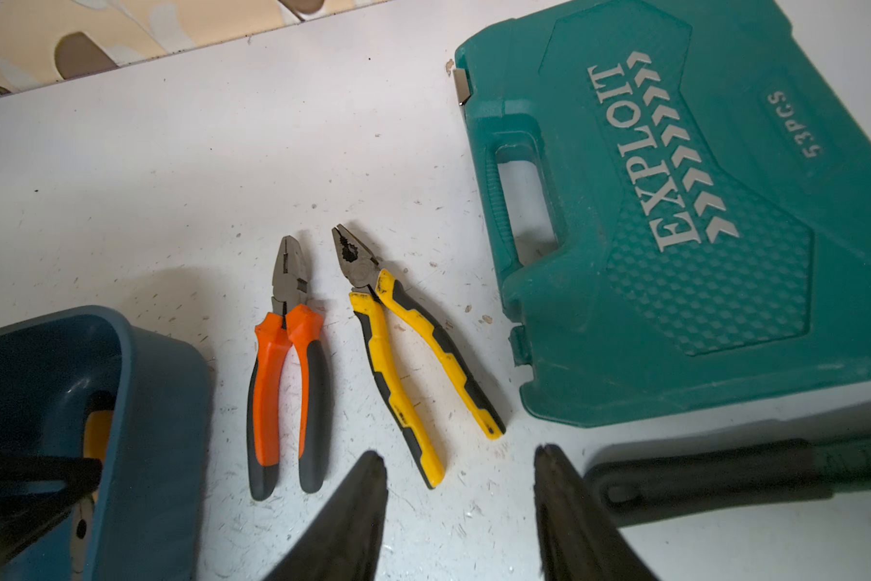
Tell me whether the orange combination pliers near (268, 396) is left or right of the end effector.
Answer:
left
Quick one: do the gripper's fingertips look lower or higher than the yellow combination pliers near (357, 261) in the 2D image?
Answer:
lower
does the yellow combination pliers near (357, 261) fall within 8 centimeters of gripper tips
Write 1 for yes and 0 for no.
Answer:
0
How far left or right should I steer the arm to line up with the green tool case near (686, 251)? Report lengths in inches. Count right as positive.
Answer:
+4.1
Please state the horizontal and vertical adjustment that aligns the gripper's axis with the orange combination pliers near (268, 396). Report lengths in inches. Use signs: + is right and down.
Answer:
[-5.1, +2.7]
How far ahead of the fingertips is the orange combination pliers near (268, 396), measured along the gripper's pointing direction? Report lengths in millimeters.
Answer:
100
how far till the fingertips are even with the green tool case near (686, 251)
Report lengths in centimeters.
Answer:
8.4
